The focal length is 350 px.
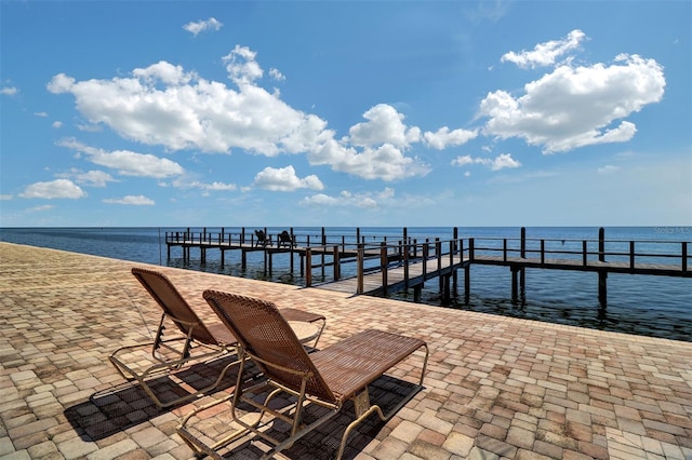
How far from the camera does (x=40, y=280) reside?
9969mm

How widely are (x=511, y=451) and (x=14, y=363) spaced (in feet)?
16.5

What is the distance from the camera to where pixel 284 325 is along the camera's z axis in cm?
211

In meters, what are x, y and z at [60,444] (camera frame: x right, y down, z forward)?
(-1.99, 1.49, 2.43)

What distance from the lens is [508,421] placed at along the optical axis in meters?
2.76

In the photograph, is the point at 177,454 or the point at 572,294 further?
the point at 572,294

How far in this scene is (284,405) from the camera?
301 centimetres

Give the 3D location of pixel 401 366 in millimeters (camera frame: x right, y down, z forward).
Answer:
(608, 1493, 3824)

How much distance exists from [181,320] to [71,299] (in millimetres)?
5479

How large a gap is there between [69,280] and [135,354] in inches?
307

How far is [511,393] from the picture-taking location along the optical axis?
323 cm

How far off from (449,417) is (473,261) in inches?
519

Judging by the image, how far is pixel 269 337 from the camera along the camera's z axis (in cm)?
229

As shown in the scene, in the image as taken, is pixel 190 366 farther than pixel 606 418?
Yes

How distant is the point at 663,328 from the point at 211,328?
1234cm

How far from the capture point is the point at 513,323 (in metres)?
5.66

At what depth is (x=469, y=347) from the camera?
4.51 metres

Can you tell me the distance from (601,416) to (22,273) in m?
15.4

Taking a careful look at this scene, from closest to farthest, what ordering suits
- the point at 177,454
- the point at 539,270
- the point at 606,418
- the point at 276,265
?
1. the point at 177,454
2. the point at 606,418
3. the point at 539,270
4. the point at 276,265

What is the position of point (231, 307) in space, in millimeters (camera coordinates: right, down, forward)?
(-758, 514, 2328)

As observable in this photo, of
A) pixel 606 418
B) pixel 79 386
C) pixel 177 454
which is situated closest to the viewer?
pixel 177 454

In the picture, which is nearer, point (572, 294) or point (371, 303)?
point (371, 303)

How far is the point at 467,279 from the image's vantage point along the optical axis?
604 inches
